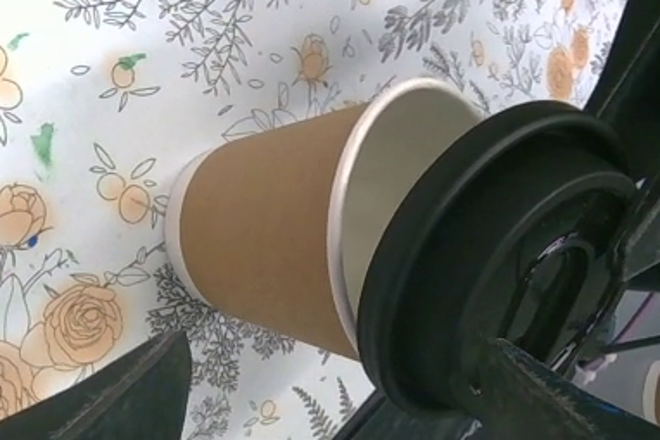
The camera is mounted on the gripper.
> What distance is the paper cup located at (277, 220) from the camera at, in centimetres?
18.3 centimeters
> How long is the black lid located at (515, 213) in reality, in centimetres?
8.2 centimeters
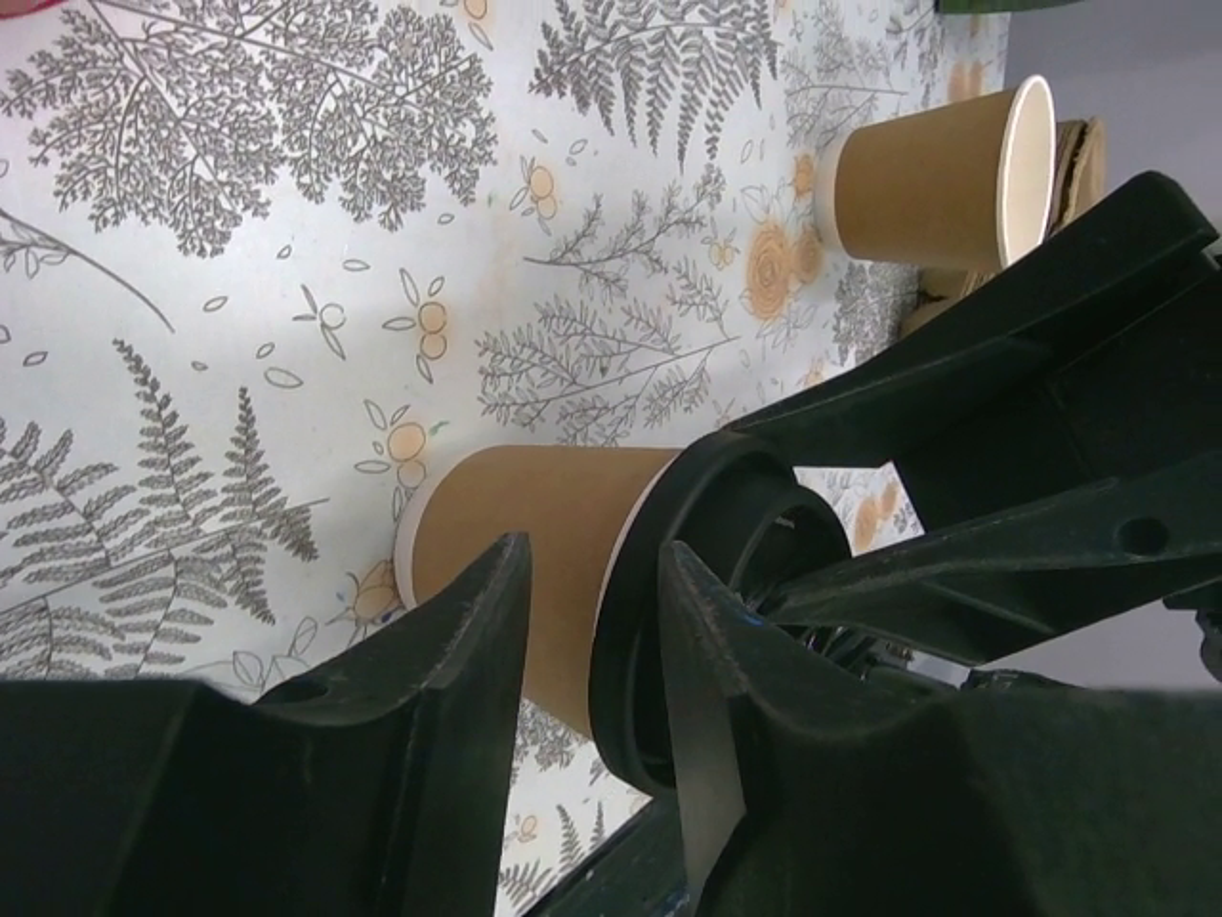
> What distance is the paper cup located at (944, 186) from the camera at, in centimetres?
33.0 centimeters
